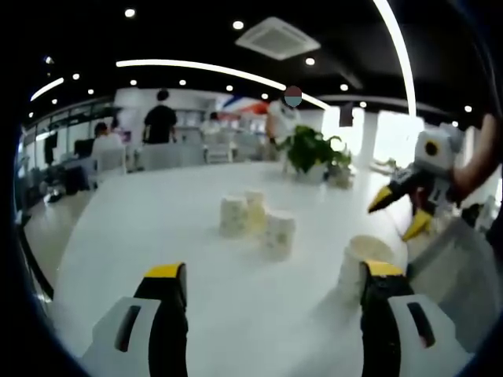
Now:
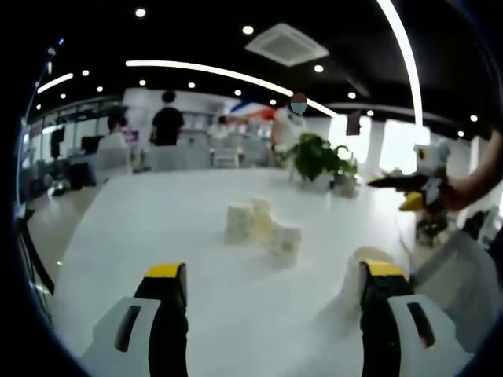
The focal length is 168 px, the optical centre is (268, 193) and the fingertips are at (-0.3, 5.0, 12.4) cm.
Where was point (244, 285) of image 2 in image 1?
[241, 279]
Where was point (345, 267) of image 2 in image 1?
[341, 257]
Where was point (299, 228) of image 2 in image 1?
[294, 218]
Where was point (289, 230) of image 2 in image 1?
[283, 220]
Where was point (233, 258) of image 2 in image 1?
[229, 252]
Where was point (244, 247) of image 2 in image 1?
[239, 240]
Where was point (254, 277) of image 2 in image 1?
[250, 271]
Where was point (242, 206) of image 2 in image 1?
[235, 200]
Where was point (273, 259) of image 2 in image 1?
[268, 250]
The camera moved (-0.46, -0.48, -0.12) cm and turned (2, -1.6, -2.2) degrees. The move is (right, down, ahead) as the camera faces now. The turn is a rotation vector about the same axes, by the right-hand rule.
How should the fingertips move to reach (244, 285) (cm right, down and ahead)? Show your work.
Same point in image 1: (241, 279)
Lens distortion: too large to triangulate
Depth by eye ≈ 23.6 cm
Right of the camera ≈ -3.7 cm
Down from the camera ≈ 14.7 cm
Offset = (right, down, depth) - fingertips = (-3.7, 14.7, 23.6) - (-0.3, 5.0, 12.4) = (-3.4, 9.7, 11.2) cm
Between the fingers? no
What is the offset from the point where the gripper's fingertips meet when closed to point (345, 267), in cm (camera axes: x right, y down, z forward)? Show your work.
Same point in image 1: (341, 257)
Lens distortion: too large to triangulate
Depth by eye ≈ 29.6 cm
Right of the camera ≈ 15.9 cm
Down from the camera ≈ 15.4 cm
Offset = (right, down, depth) - fingertips = (15.9, 15.4, 29.6) - (-0.3, 5.0, 12.4) = (16.2, 10.4, 17.2) cm
Between the fingers? no
